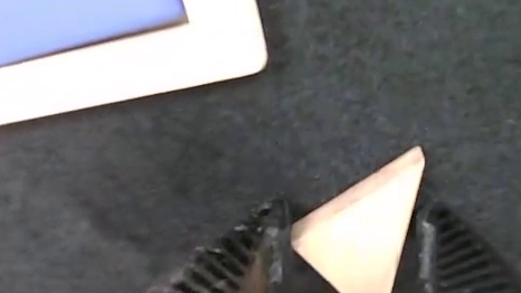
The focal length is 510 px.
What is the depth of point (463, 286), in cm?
9.8
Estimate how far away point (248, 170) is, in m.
0.12
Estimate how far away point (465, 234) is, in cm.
11.2
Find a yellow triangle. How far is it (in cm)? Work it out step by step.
Pixel: (352, 238)
Endpoints: (308, 215), (404, 240)
Size in the image = sqrt((404 - 308)^2 + (240 - 215)^2) = 99 px
Physical size: about 2.4 cm
Distance = focal length * physical size / size in the image = 510 * 2.4 / 99 = 12.4 cm
